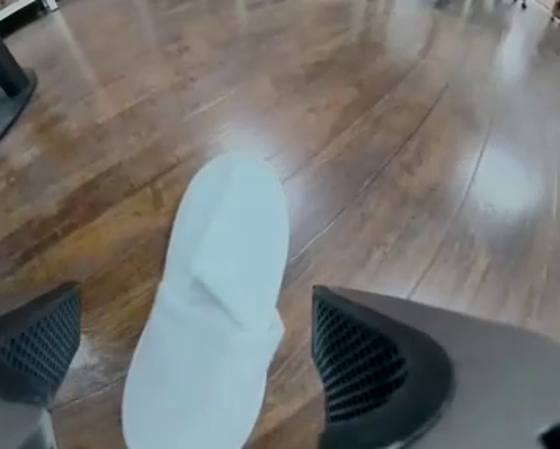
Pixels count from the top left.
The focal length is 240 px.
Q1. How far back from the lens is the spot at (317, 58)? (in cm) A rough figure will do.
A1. The camera is 42 cm from the spot at (317, 58).

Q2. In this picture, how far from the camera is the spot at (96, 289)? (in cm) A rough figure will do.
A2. I'd say 21 cm.

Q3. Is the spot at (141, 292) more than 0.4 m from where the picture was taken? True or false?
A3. False.

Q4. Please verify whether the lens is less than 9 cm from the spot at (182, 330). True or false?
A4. False.

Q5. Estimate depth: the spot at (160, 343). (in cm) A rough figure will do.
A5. Roughly 20 cm from the viewpoint.

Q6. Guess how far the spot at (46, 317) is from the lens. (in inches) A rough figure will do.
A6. That's 2 in.

